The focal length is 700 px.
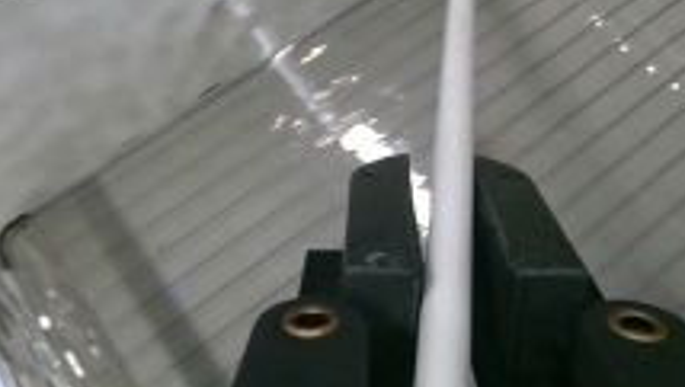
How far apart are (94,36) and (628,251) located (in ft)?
0.51

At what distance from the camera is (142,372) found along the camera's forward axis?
19.2cm

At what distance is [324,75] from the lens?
8.95 inches

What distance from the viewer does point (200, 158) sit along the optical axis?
0.22 meters

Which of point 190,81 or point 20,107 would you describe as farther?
point 190,81

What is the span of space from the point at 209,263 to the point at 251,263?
12 mm

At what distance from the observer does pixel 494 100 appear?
8.51 inches

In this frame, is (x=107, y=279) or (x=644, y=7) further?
(x=644, y=7)

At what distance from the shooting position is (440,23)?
231 millimetres

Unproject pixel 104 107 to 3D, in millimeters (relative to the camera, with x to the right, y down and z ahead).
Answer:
(-70, -25, 205)

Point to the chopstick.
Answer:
(459, 49)

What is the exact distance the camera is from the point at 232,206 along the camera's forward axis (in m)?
0.21

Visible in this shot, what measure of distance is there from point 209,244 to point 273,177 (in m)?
0.03

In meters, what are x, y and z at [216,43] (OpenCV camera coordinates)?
(-0.039, -0.046, 0.213)

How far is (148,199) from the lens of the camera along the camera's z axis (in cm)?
21.5

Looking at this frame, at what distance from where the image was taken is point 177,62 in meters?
0.21

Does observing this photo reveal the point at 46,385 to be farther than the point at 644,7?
No

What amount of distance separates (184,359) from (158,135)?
7.3 cm
